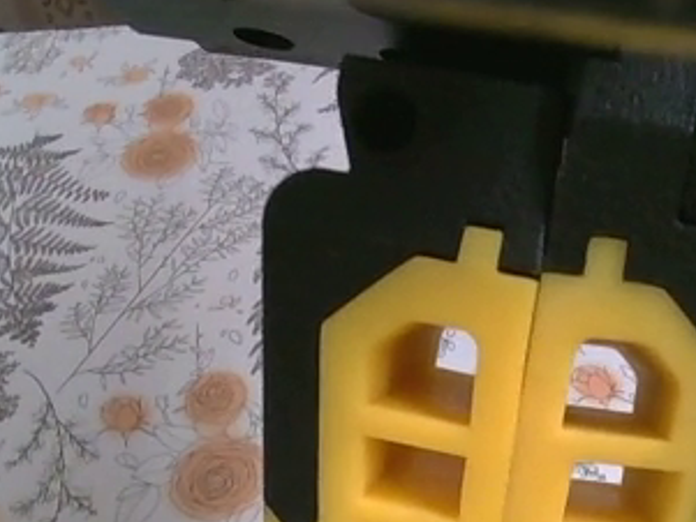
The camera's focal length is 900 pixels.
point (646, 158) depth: 0.076 m.
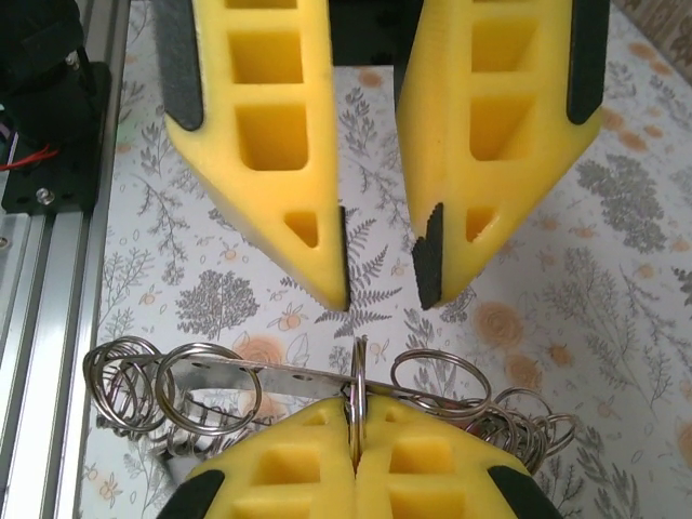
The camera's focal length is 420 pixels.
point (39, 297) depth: 0.324 m.
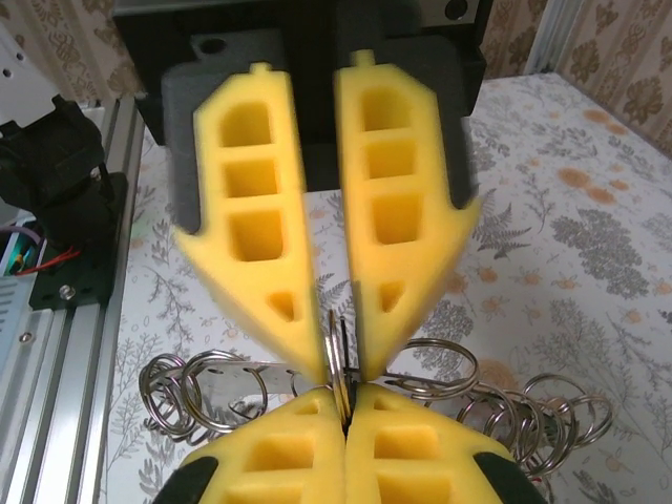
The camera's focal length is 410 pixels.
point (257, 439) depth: 0.069 m.
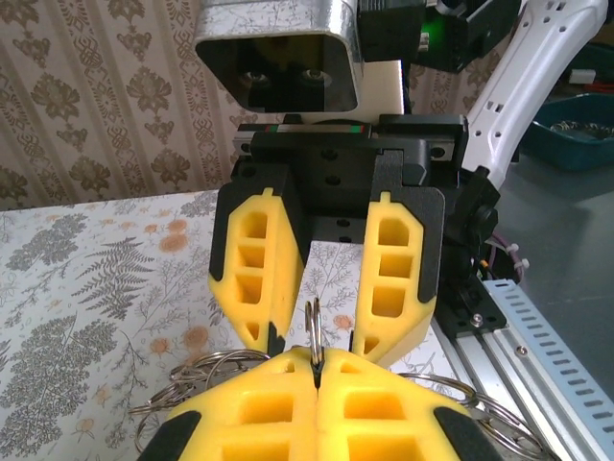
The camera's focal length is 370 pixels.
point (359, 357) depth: 0.084 m.
